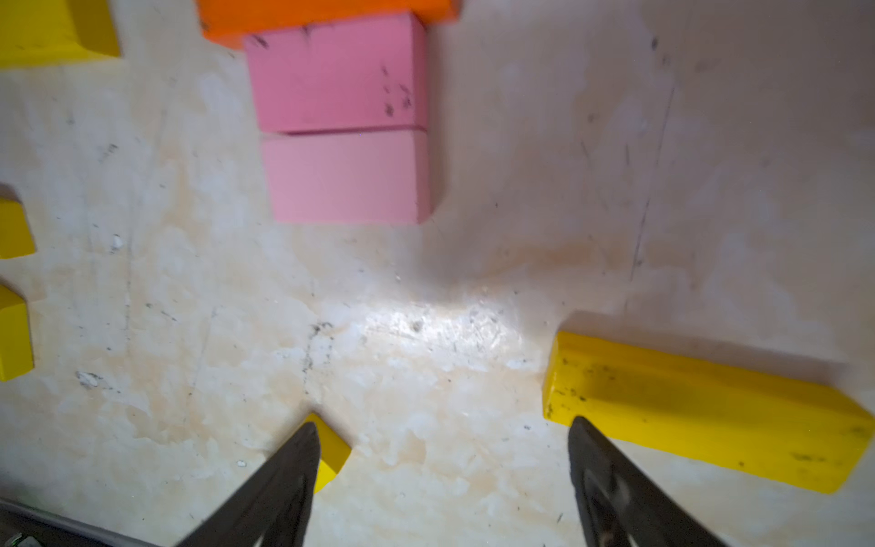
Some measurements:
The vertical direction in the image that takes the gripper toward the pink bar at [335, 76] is up.
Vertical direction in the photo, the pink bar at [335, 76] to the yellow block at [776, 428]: down.
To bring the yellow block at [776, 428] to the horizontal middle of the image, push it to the left.
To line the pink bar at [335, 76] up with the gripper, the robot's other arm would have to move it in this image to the right.
